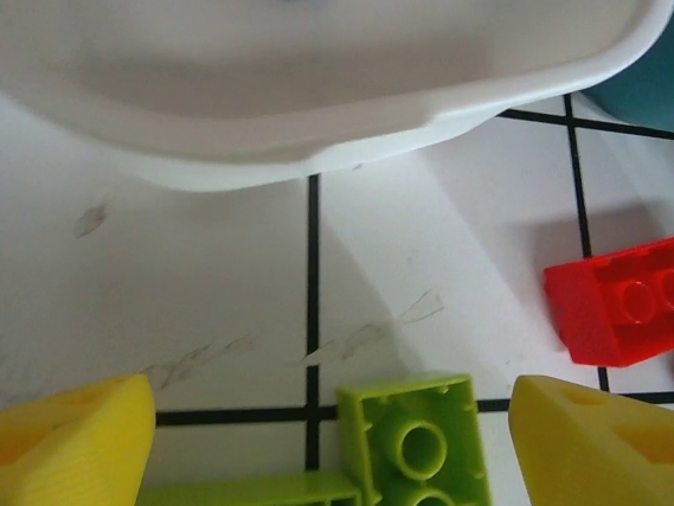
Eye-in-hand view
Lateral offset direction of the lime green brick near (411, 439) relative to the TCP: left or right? Right.
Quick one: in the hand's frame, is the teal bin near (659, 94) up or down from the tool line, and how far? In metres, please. You'd move 0.044 metres up.
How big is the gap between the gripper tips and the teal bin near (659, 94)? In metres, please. approx 0.148 metres
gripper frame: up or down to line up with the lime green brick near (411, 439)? Go down.
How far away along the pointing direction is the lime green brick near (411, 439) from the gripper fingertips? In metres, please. 0.015 metres more.
